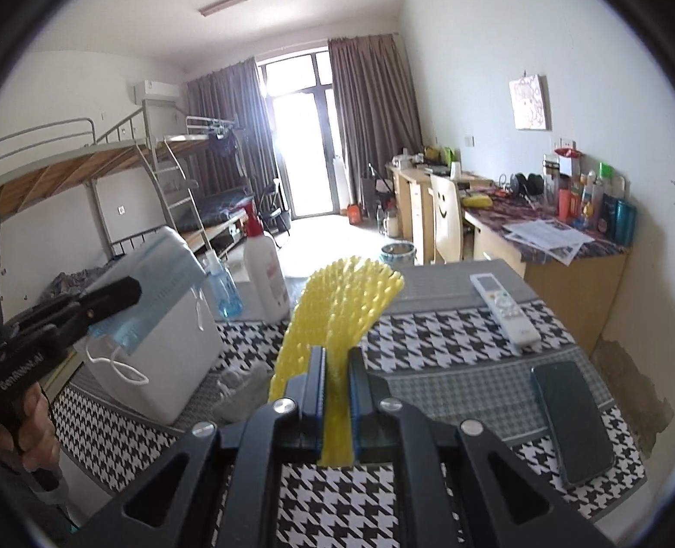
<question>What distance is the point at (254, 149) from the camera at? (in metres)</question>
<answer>It's roughly 3.436 metres from the lens.</answer>
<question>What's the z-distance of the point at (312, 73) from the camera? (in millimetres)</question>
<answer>Estimated at 3099 millimetres.</answer>
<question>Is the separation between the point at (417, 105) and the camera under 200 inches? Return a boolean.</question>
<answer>True</answer>
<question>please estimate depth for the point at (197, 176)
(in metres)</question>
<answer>The point at (197, 176) sits about 3.599 metres away.</answer>
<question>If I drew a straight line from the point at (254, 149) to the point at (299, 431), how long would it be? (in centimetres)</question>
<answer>About 403.1 centimetres.</answer>
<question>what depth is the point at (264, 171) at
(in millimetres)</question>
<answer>Maybe 3583 millimetres.</answer>
